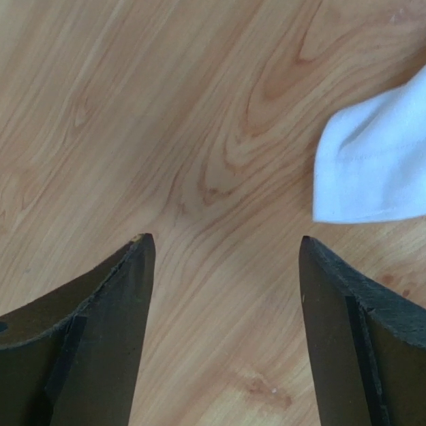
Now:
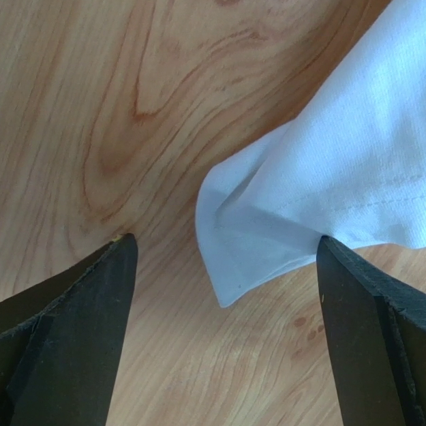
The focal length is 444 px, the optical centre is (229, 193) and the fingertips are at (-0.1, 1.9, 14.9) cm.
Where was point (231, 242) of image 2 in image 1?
[344, 175]
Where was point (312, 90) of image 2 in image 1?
out of view
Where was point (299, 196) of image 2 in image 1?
[404, 143]
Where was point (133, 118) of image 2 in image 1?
[295, 62]
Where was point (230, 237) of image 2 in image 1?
[344, 170]
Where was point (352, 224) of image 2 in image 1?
out of view
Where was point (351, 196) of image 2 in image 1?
out of view
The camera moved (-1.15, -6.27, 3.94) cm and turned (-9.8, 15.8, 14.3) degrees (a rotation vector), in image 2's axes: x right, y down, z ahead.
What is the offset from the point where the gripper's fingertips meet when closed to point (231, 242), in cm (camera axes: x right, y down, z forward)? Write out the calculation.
Same point in image 1: (344, 175)
Lens distortion: small
Corrected for the turn = (344, 175) rotated by (9.8, -15.8, -14.3) degrees = (204, 87)
Parallax in y = 87 - 242 = -155 px
Pixels from centre = 87 - 193 = -106 px
Depth = (focal length * move down - pixels from centre * move ahead) / parallax = (444 * (-6.27) - (-106) * 3.94) / (-155) = (-2783.88 - (-417.64)) / (-155) = -2366.24 / (-155) = 15.3 cm
Right of the camera = (x - centre x) * depth / focal length = (231 - 229) * 15.3 / 444 = 0.1 cm
Down from the camera = (y - centre y) * depth / focal length = (242 - 193) * 15.3 / 444 = 1.7 cm
From the fingertips = (right, down, depth) - fingertips = (0.1, 1.7, 15.3) - (-0.1, 1.9, 14.9) = (0.2, -0.2, 0.4) cm
Between the fingers? yes
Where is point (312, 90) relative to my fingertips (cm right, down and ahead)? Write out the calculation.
Same point in image 1: out of view, so can't triangulate
Depth ≈ 14.1 cm
Right of the camera = (x - centre x) * depth / focal length = (312 - 229) * 14.1 / 444 = 2.6 cm
Down from the camera = (y - centre y) * depth / focal length = (90 - 193) * 14.1 / 444 = -3.3 cm
From the fingertips = (right, down, depth) - fingertips = (2.6, -3.3, 14.1) - (-0.1, 1.9, 14.9) = (2.7, -5.2, -0.8) cm
Between the fingers? no
